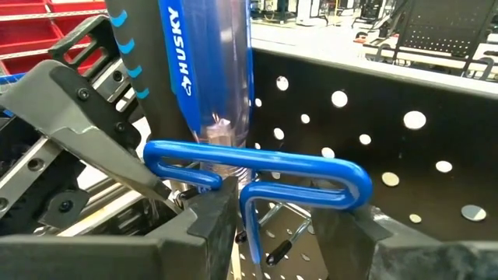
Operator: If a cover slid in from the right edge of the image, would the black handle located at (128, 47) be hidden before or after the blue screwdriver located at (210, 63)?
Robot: after
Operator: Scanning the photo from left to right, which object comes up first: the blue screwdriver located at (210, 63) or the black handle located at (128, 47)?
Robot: the black handle
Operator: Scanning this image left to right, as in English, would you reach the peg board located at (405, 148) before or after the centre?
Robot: after
